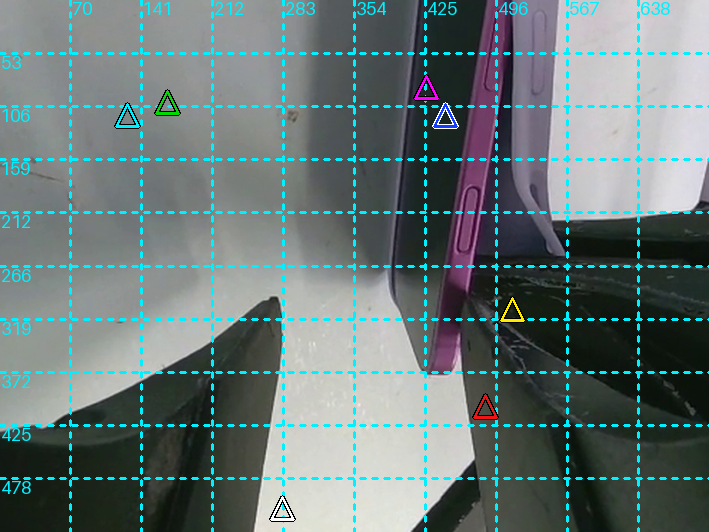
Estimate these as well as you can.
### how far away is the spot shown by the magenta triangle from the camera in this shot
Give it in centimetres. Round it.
16

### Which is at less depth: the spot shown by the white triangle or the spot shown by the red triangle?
spot shown by the red triangle

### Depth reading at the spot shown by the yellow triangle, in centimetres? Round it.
15

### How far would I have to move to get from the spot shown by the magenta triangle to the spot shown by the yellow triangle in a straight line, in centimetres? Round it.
7

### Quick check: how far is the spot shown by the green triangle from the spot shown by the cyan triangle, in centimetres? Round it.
1

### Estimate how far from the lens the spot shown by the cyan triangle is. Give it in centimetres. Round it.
13

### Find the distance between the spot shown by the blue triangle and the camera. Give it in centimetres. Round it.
15

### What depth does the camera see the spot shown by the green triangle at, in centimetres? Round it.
14

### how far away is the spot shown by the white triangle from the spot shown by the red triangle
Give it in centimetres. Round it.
14

